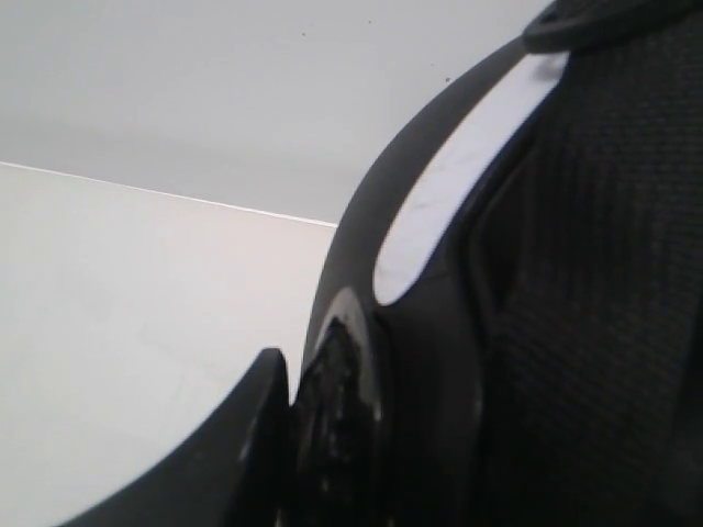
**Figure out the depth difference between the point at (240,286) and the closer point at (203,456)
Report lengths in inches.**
~20.0 in.

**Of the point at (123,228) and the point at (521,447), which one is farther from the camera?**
The point at (123,228).

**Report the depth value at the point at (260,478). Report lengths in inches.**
~2.9 in.

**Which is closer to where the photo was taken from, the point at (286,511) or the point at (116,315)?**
The point at (286,511).

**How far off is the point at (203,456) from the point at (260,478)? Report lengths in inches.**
~0.3 in.

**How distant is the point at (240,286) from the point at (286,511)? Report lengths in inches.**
~20.0 in.

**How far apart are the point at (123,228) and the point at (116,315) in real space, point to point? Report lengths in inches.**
~4.2 in.

